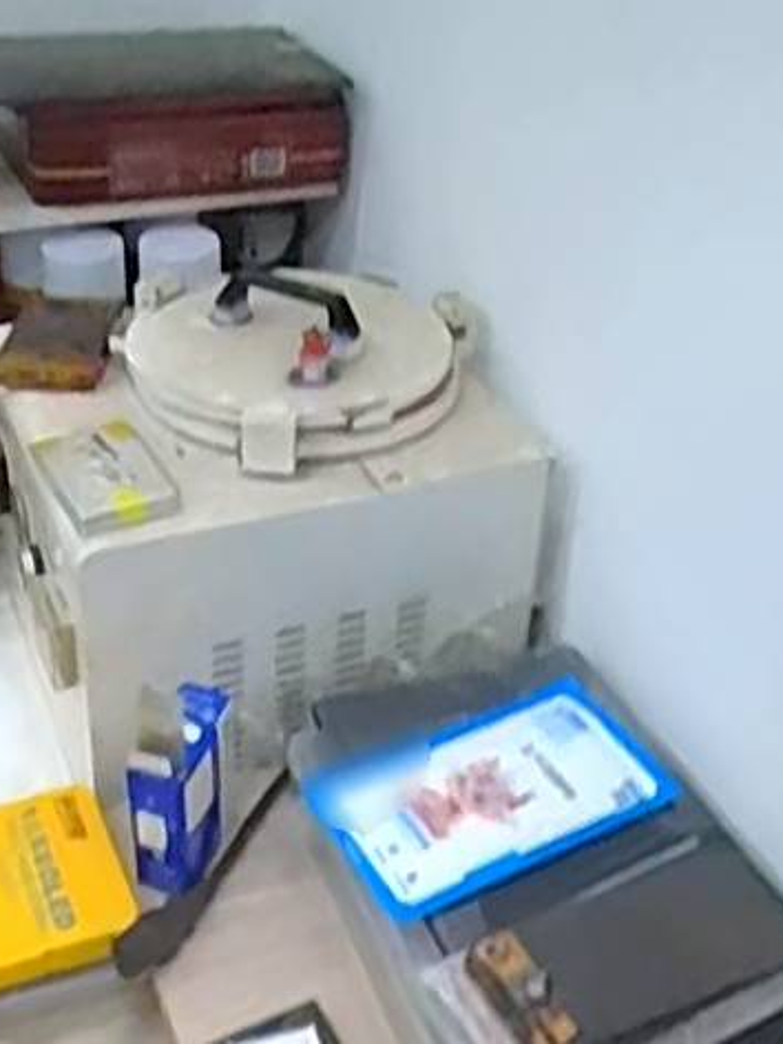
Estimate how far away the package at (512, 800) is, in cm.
71.5
